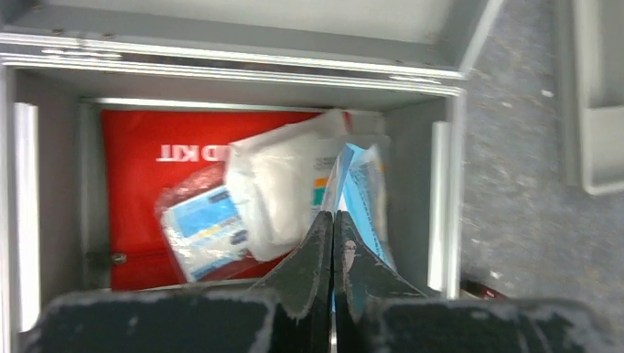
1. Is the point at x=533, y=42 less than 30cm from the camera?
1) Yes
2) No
2
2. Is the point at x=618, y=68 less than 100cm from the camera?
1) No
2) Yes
2
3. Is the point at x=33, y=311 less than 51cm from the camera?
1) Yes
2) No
1
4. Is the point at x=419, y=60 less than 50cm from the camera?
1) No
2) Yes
2
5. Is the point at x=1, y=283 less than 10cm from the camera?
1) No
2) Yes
1
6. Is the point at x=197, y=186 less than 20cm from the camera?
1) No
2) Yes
1
